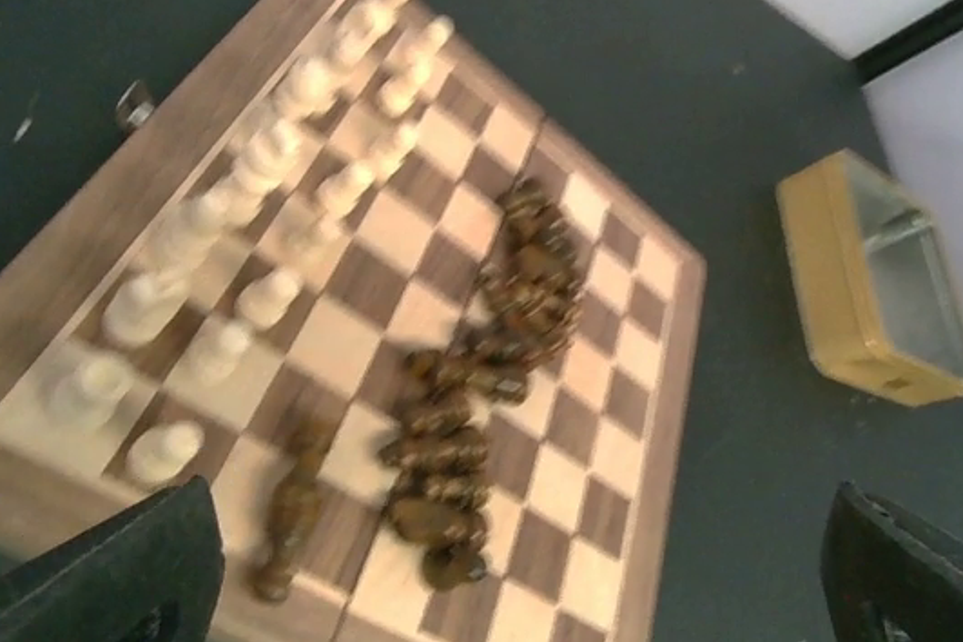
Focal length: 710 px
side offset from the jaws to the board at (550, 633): Right by 10 millimetres
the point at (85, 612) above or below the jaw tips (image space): Below
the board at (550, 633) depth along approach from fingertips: 123 millimetres
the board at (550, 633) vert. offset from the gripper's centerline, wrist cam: Down by 180 millimetres
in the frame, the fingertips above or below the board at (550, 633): Above
